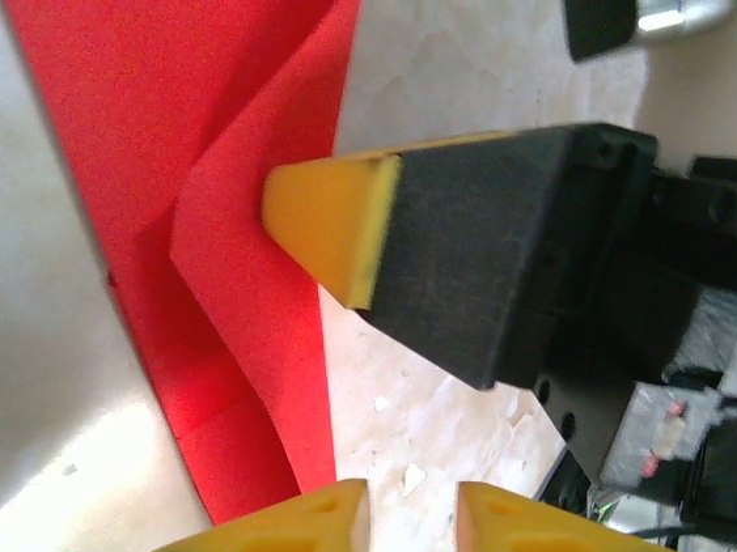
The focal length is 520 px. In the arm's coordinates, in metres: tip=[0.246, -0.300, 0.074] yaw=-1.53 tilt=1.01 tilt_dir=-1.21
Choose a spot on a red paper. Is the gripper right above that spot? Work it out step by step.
Red paper: pixel (169, 94)
Spot straight below the gripper: (215, 433)
Gap right in the picture ~ -0.007 m
Gap up in the picture ~ 0.077 m
Picture right, in the arm's axes = (cos(yaw), sin(yaw)) = (cos(-1.53), sin(-1.53)) = (0.041, -0.999)
Picture up, in the arm's axes = (-sin(yaw), cos(yaw)) = (0.999, 0.041)
Move = gap right * picture right + gap up * picture up = -0.007 * (0.041, -0.999) + 0.077 * (0.999, 0.041) = (0.077, 0.010) m
Target = tip + move = (0.246, -0.300) + (0.077, 0.010) = (0.323, -0.290) m
Length of the move = sqrt(0.077**2 + 0.010**2) = 0.078 m
Lined up (within 0.02 m)? 0.078 >= 0.02, so no
